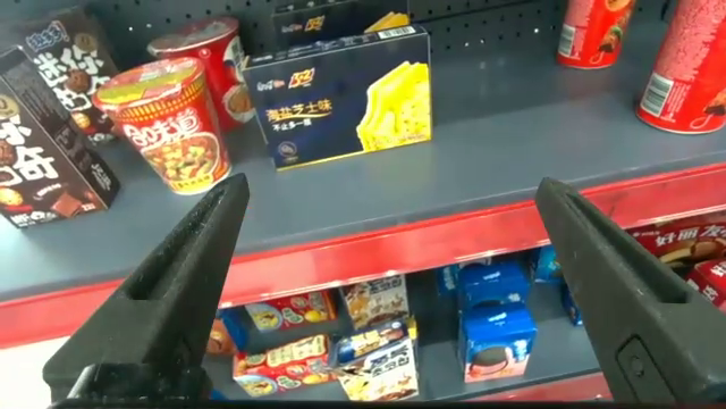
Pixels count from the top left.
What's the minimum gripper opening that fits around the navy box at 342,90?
103 mm.
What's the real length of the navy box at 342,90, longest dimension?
154 mm.
